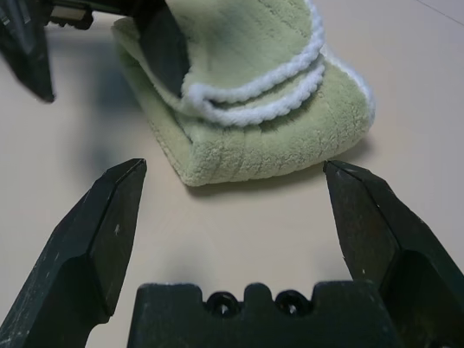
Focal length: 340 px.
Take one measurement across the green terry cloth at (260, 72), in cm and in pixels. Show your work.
True size: about 11.2 cm
Endpoints: (150, 121), (323, 46)
Apparent size = sqrt((323 - 150)^2 + (121 - 46)^2) = 189 px
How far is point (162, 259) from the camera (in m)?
0.165
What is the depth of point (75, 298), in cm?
7.6
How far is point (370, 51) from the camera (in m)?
0.309
